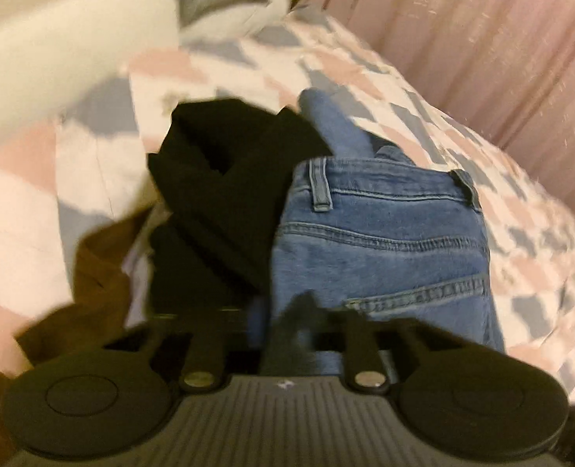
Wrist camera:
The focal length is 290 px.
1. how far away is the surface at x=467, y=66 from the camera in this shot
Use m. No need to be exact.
1.19 metres
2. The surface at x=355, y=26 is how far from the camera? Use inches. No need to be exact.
51 inches
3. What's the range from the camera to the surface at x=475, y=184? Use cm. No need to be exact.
66 centimetres
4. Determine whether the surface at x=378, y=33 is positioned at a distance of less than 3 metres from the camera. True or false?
true
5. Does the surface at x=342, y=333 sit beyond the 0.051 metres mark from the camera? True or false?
true
